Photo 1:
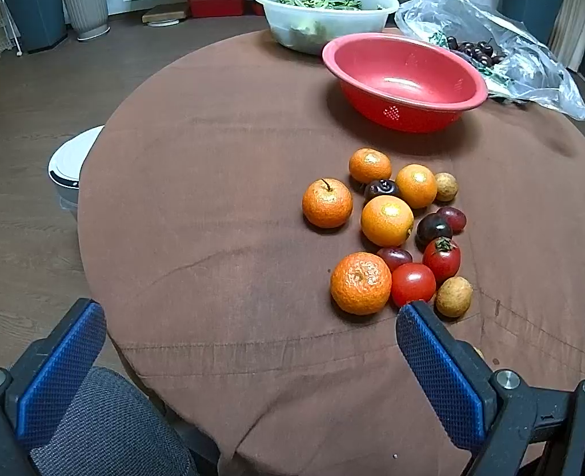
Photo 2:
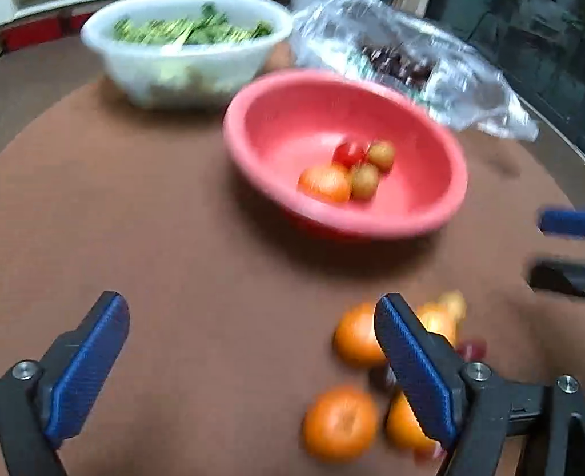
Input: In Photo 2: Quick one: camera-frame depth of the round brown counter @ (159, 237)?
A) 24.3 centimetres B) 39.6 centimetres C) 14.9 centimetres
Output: A) 24.3 centimetres
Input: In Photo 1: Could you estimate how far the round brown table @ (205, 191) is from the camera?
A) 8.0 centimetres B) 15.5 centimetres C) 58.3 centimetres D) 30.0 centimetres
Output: D) 30.0 centimetres
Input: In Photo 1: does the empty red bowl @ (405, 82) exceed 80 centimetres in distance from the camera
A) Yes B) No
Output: B) No
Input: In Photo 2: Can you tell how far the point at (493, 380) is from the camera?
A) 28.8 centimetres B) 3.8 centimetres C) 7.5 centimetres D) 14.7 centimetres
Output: C) 7.5 centimetres
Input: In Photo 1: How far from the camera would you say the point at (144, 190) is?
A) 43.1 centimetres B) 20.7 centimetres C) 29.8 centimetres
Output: C) 29.8 centimetres
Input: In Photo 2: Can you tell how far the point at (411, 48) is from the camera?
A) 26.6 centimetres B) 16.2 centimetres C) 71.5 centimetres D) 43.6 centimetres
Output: D) 43.6 centimetres
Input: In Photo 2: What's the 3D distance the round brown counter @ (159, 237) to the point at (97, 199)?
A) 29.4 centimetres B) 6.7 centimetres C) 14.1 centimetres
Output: B) 6.7 centimetres
